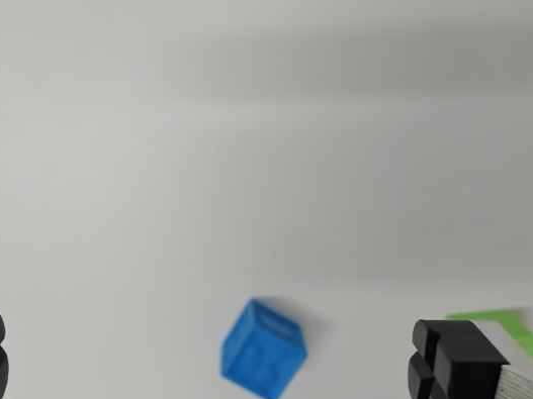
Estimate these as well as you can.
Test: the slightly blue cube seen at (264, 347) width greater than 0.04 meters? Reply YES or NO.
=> YES.
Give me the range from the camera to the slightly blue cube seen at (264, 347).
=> It's about 42.6 centimeters away.
